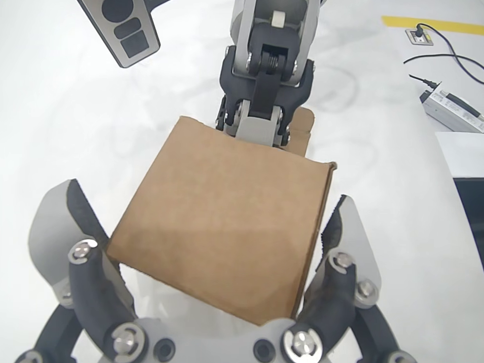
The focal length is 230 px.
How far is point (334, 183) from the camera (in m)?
0.196
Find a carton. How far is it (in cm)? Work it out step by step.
Pixel: (221, 227)
Endpoints: (135, 193), (314, 249)
Apparent span = √((314 - 135)² + (249 - 193)²) = 188 px
Physical span ≈ 8.2 cm
Depth = focal length × physical span / apparent span = 230 × 8.2 / 188 = 10.0 cm
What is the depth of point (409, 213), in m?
0.183
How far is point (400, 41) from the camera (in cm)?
113.4
